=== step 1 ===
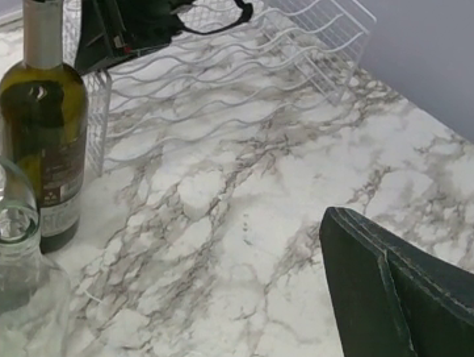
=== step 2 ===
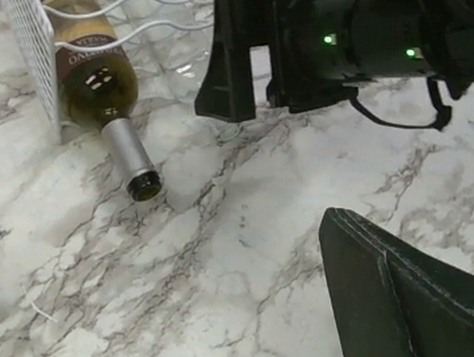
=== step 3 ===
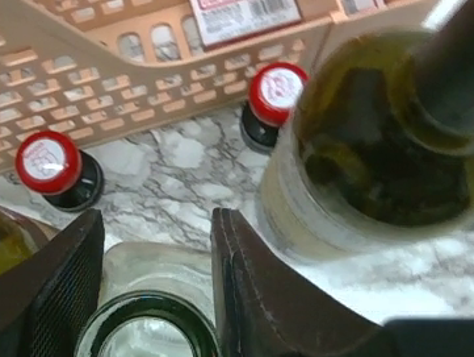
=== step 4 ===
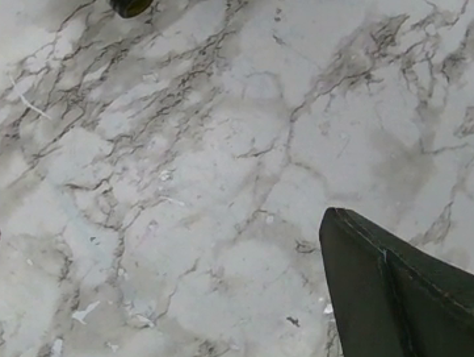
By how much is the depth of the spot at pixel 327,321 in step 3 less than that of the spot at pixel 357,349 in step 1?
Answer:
0.048 m
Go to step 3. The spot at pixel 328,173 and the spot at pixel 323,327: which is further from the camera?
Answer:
the spot at pixel 328,173
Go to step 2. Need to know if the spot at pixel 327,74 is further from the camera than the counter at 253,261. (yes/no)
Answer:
no
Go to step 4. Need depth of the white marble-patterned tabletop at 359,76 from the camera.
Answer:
0.422 m
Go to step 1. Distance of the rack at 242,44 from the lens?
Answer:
0.872 m
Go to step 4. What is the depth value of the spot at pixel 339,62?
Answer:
0.421 m
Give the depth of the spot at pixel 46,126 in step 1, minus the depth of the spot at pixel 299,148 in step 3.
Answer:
0.238 m
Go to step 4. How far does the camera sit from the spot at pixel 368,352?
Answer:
0.120 m
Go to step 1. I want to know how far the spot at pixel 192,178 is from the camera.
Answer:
0.673 m
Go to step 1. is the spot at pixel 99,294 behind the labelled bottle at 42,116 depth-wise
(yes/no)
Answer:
yes
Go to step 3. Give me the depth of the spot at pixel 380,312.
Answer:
0.368 m
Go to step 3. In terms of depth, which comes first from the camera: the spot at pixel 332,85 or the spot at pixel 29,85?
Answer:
the spot at pixel 332,85
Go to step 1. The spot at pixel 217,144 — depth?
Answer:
0.720 m
